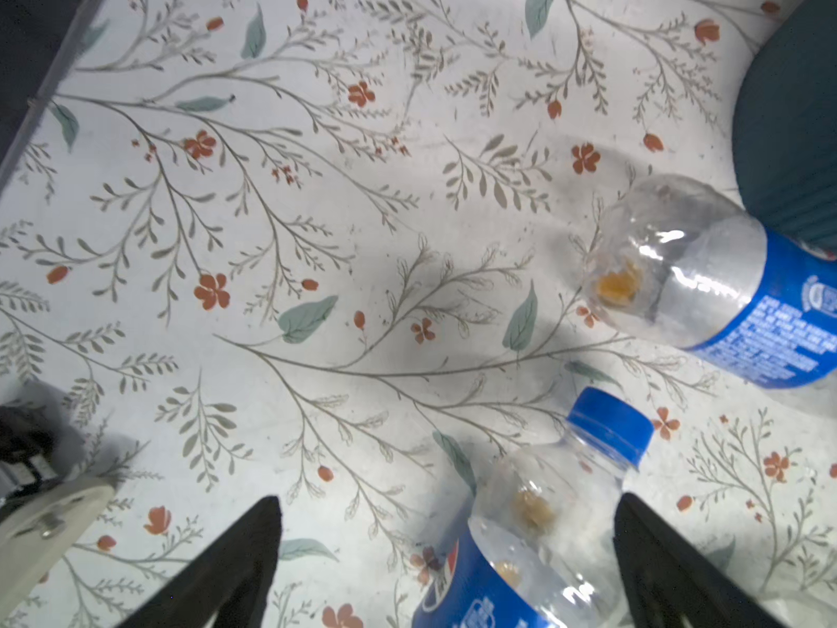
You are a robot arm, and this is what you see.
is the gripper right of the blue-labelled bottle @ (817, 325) nope
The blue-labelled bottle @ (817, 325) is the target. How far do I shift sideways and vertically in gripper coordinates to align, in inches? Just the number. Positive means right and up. 5.2, 1.1
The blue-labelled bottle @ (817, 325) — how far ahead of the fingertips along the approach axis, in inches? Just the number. 1.8
